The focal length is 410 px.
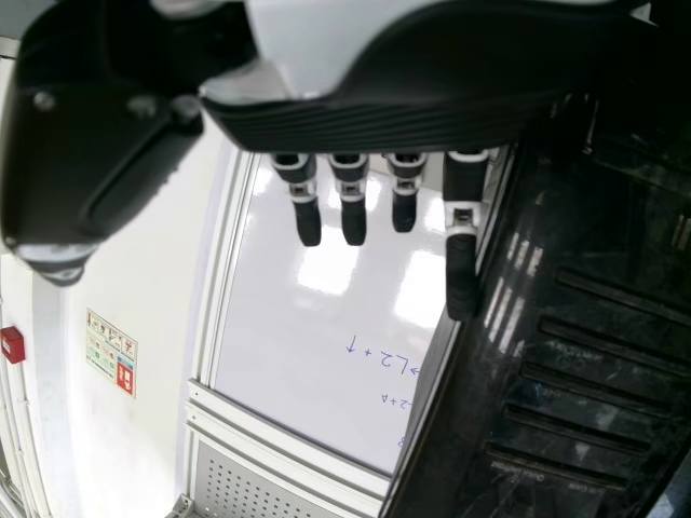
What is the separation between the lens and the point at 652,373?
0.223ft

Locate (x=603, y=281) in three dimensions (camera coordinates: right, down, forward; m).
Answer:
(0.044, 0.004, 0.069)

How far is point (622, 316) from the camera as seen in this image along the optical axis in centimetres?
6.9

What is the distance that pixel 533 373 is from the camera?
0.252ft

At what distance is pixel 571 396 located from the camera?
0.075m

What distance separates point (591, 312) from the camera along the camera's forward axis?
0.071 metres

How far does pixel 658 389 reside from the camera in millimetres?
68

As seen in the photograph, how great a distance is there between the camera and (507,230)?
75 mm

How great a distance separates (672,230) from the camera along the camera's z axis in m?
0.063

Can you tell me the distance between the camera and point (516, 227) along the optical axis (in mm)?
75
